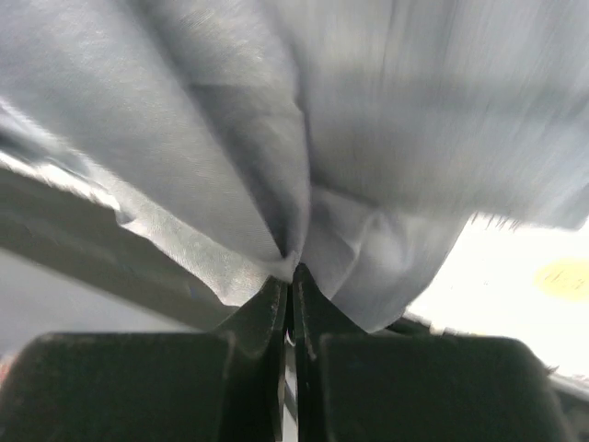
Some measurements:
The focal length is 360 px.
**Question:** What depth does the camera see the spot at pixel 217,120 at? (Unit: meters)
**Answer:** Around 0.166 m.

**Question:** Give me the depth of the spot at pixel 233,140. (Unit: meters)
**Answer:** Close to 0.169 m.

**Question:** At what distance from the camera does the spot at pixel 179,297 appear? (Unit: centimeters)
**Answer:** Roughly 29.1 cm.

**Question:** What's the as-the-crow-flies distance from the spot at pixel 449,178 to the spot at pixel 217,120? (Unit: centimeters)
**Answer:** Somewhere around 10.7 cm.

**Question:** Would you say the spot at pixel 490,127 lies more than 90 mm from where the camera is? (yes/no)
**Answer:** Yes.

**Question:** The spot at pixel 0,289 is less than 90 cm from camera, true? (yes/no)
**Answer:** Yes.

